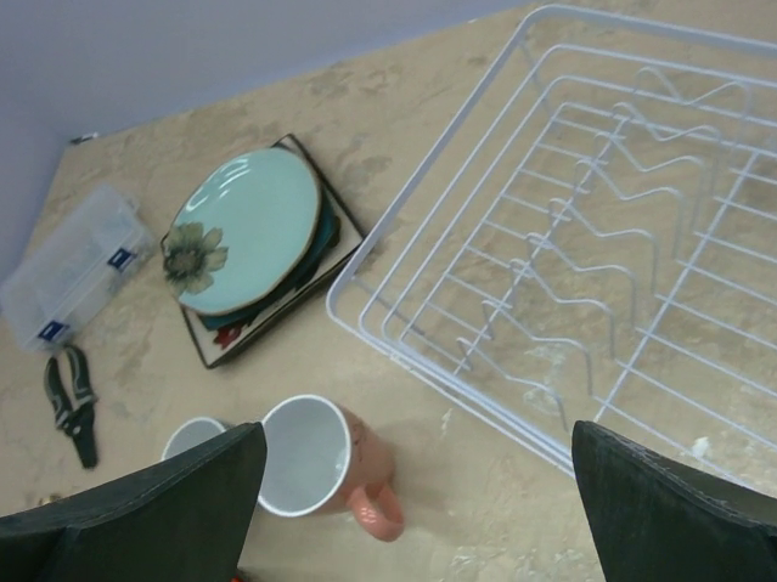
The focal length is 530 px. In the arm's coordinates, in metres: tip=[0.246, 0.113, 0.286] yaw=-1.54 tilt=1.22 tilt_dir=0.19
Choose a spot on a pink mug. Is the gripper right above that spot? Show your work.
Pink mug: pixel (350, 456)
Where the gripper would land: (567, 504)
Gap right in the image ~ -0.120 m
Gap up in the image ~ 0.028 m
Image right, in the arm's axes = (cos(yaw), sin(yaw)) = (cos(-1.54), sin(-1.54)) = (0.031, -1.000)
Image up, in the arm's axes = (-sin(yaw), cos(yaw)) = (1.000, 0.031)
Move = gap right * image right + gap up * image up = -0.120 * (0.031, -1.000) + 0.028 * (1.000, 0.031) = (0.024, 0.121) m
Goal = tip + move = (0.246, 0.113) + (0.024, 0.121) = (0.270, 0.234) m
Length of the move = sqrt(0.024**2 + 0.121**2) = 0.123 m
Lined up (within 0.02 m)? 0.123 >= 0.02, so no
